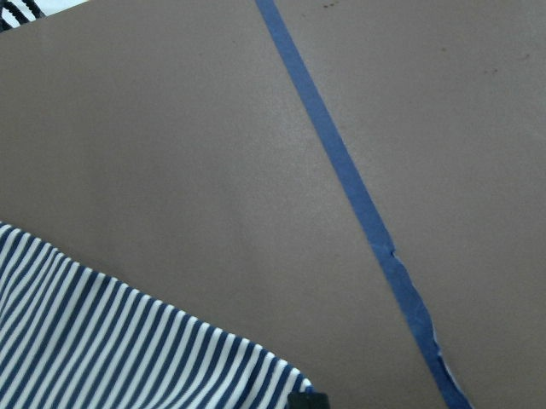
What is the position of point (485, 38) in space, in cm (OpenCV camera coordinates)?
(11.5, -9.0, 21.5)

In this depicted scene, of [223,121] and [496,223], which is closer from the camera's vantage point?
[496,223]

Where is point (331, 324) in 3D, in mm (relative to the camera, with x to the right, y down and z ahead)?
(25, 52, 170)

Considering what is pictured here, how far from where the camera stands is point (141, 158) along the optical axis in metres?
0.212

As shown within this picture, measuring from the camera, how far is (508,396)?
0.153 meters

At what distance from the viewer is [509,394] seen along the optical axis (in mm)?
153

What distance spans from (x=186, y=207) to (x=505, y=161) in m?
0.156

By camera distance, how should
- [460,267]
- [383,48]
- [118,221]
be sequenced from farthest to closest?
[383,48] > [118,221] > [460,267]

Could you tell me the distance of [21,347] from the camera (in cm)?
17.8

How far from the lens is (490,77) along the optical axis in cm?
20.5

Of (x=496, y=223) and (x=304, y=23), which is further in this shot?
(x=304, y=23)

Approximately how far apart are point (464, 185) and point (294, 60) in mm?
113

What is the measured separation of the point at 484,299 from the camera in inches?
6.55

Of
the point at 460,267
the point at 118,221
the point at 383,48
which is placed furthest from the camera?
the point at 383,48

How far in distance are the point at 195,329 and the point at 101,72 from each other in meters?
0.164

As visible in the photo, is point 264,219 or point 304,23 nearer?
point 264,219

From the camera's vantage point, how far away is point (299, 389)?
0.517 ft

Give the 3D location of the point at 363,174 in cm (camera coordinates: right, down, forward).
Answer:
(4.4, -1.4, 19.4)

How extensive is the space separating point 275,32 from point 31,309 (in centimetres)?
19.5

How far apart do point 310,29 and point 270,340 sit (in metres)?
0.174

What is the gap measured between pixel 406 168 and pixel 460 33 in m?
0.090

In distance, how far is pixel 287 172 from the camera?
0.199m

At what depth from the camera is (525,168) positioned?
0.185m
